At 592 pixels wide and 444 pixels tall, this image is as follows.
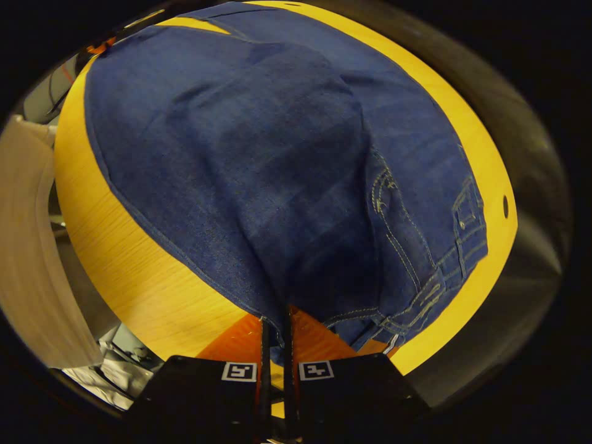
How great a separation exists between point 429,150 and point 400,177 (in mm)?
58

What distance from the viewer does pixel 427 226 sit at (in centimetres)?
15.0

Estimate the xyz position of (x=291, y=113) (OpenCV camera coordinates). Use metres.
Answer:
(-0.001, -0.085, 0.118)

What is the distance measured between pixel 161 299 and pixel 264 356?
9.1 centimetres

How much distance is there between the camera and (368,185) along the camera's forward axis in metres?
0.134

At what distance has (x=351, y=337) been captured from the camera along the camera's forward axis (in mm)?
135

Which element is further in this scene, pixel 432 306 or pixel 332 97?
pixel 432 306

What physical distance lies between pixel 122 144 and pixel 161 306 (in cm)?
14.4

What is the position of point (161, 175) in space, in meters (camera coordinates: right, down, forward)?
(-0.086, -0.035, 0.105)

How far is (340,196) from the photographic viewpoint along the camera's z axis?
134 millimetres

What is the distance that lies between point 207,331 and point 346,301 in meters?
0.107

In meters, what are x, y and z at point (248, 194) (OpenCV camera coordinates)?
(-0.029, -0.020, 0.120)

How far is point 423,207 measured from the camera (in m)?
0.148

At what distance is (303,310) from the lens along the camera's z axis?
0.418 ft

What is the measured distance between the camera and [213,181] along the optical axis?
11.4 cm

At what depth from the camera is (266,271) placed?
0.123m

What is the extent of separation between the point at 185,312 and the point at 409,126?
261mm

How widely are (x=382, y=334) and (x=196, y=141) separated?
23.0cm

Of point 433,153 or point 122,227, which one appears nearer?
point 122,227

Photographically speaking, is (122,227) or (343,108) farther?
(343,108)

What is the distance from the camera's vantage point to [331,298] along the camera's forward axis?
5.12 inches
